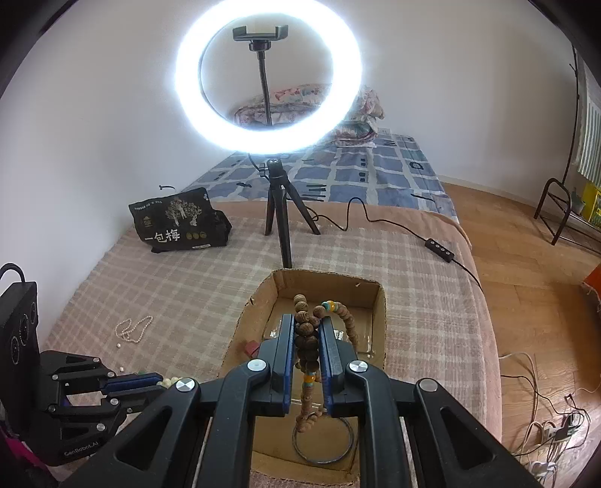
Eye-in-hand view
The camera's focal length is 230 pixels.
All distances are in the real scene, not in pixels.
The distance of pixel 449,211 from pixel 247,124 is about 101.6 centimeters.
Pixel 136,371 has a depth from the camera of 28.5 centimeters.
From the lens, pixel 171,324 is about 35.4 centimeters away.
